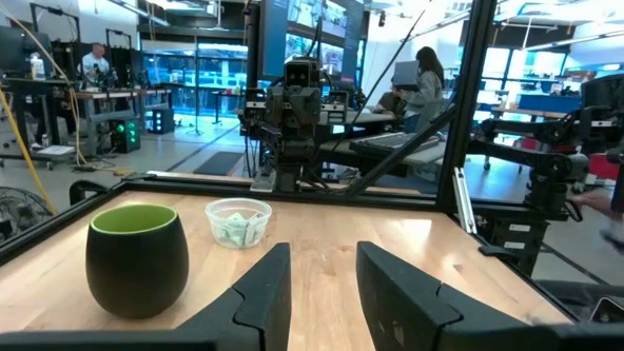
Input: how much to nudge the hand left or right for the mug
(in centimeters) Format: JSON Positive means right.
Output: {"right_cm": -15.7}
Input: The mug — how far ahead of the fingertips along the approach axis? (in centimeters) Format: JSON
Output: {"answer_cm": 18.8}
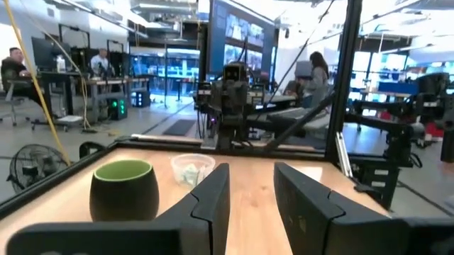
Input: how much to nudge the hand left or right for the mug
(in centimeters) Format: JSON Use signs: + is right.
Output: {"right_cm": -16.0}
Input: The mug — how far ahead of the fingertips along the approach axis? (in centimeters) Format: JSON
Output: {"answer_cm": 17.8}
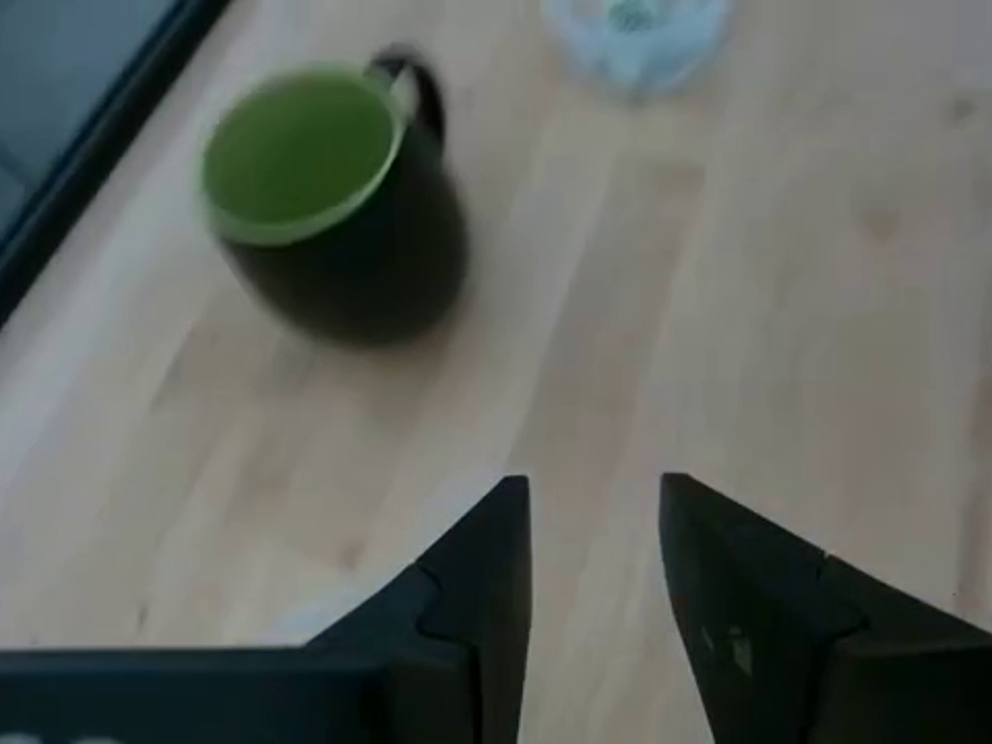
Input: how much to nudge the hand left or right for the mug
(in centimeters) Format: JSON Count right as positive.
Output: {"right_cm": -9.7}
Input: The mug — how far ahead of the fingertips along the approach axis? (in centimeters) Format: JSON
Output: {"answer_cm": 20.2}
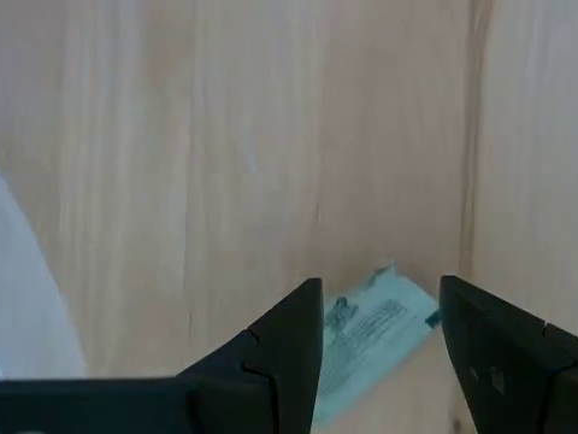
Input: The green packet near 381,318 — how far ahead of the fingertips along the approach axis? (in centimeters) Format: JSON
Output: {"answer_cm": 1.4}
